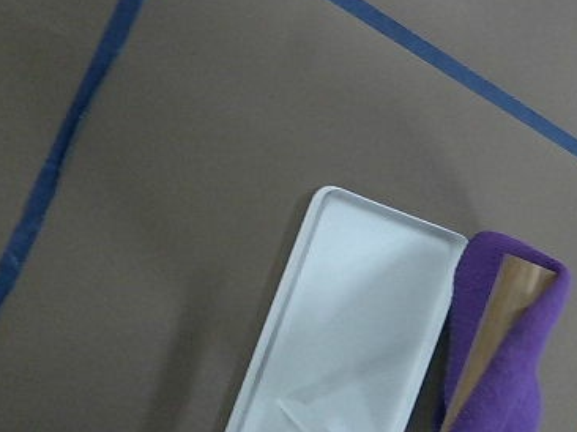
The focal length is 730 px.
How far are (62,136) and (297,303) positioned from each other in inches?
5.81

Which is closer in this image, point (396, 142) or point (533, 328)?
point (533, 328)

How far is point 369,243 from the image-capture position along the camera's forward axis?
411mm

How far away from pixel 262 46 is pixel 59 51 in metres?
0.094

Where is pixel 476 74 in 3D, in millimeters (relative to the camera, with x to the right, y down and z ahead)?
(110, -83, 419)

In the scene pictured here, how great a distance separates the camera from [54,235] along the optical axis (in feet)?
1.141

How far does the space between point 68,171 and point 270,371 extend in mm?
150

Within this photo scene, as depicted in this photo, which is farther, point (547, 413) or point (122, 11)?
point (547, 413)

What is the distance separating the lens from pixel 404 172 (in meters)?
0.413

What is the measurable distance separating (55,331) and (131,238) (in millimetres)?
54

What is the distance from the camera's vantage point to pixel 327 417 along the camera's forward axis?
424mm

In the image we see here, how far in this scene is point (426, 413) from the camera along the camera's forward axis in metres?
0.454

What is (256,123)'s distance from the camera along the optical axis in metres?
0.373

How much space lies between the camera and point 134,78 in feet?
1.136

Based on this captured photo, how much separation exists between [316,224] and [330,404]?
107 mm

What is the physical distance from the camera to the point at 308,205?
39.3cm

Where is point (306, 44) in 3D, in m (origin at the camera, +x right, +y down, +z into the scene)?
(0.009, -0.088, 0.375)

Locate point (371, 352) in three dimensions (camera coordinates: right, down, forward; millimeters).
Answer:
(48, 79, 426)

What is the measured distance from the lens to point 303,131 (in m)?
0.384

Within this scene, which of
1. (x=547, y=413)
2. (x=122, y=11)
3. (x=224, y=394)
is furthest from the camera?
(x=547, y=413)

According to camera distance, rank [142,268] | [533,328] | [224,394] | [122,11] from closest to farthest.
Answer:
[533,328]
[122,11]
[142,268]
[224,394]

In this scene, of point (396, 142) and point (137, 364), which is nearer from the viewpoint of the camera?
point (137, 364)

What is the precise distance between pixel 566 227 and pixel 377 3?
20.2 cm
